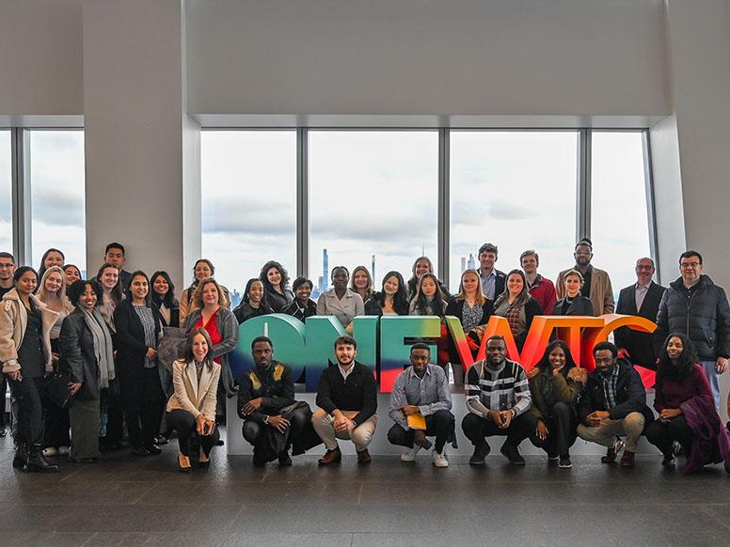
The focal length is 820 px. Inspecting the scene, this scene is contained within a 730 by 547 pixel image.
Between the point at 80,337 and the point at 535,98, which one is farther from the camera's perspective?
the point at 535,98

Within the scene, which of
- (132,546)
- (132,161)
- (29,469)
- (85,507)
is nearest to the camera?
(132,546)

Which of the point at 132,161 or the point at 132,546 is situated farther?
the point at 132,161

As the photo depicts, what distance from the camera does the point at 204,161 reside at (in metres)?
10.5

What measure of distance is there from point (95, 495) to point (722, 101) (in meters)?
7.92

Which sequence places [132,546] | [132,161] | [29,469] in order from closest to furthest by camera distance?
[132,546], [29,469], [132,161]

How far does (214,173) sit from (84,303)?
3801mm

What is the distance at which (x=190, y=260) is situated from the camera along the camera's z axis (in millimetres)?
9739

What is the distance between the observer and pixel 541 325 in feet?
25.3

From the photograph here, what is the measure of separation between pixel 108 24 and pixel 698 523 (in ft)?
26.0

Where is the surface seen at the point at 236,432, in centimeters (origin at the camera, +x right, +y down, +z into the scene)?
(-121, 150, 764)

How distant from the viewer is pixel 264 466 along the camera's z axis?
7098 mm

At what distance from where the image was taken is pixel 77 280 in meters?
7.42

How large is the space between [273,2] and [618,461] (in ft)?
21.2

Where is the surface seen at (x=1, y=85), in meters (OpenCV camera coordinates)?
(-4.37, -2.25, 9.63)

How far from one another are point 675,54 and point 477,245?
323 centimetres

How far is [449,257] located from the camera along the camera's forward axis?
34.9ft

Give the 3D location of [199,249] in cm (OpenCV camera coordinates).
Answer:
(-208, -30, 1021)

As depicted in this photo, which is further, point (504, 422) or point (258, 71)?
point (258, 71)

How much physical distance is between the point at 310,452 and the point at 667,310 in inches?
146

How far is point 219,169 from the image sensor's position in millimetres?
10569

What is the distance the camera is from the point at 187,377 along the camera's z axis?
7112mm

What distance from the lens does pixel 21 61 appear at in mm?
9637
